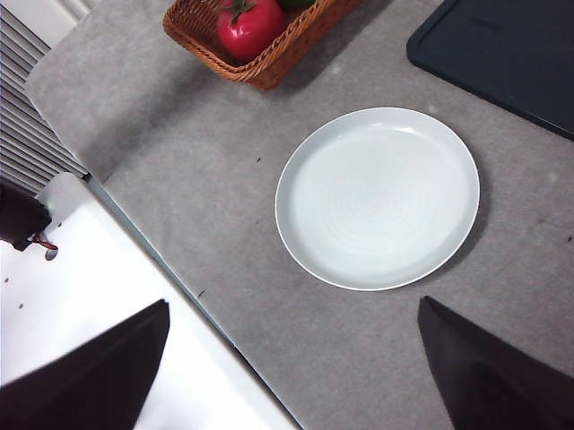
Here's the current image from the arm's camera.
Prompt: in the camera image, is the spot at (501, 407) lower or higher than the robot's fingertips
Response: lower

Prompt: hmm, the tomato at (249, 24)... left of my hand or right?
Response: left

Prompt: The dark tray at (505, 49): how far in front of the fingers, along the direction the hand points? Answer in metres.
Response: 0.327 m

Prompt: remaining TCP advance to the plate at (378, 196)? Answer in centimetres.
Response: 26.0 cm

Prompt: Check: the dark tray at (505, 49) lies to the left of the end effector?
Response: no

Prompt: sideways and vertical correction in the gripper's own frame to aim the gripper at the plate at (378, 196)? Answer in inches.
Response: 3.1 in right, 2.0 in down

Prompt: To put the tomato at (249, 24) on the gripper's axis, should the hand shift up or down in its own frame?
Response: up

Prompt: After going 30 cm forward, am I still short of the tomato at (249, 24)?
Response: yes

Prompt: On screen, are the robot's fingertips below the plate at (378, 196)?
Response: yes

